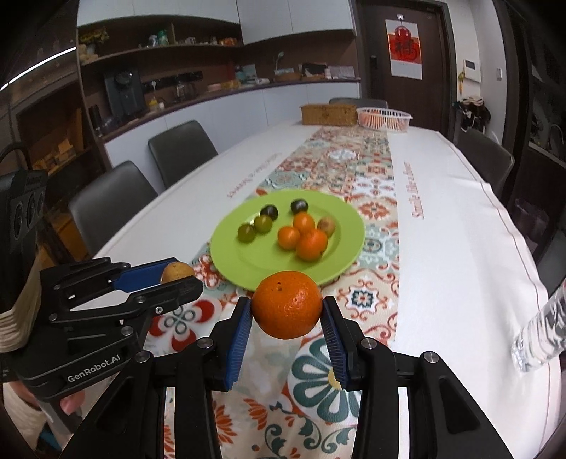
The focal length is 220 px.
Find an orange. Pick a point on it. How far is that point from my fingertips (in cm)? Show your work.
Where the fingertips would meet: pixel (288, 303), depth ≈ 12.9 cm
Orange: pixel (287, 298), depth ≈ 10.5 cm
Ahead = object depth - fingertip depth = 10.5 - 12.9 = -2.4 cm
Right of the fingertips ≈ 0.0 cm
Down from the fingertips ≈ -0.9 cm
Distance = sqrt(ahead^2 + right^2 + down^2) = sqrt((-2.4)^2 + 0.0^2 + (-0.9)^2) = 2.6 cm
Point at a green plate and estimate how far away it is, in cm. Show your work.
Location: (244, 263)
Edges: (210, 245), (364, 231)
Size in pixels = sqrt((364 - 210)^2 + (245 - 231)^2) = 155 px
Real size ≈ 21.7 cm
Depth = focal length * real size / size in pixels = 220 * 21.7 / 155 = 30.8 cm
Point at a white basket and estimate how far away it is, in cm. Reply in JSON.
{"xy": [390, 120], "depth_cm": 75.6}
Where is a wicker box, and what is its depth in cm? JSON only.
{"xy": [315, 113], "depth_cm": 89.0}
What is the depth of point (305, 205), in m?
0.344
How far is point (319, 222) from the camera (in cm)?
29.9
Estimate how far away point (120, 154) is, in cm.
73.7
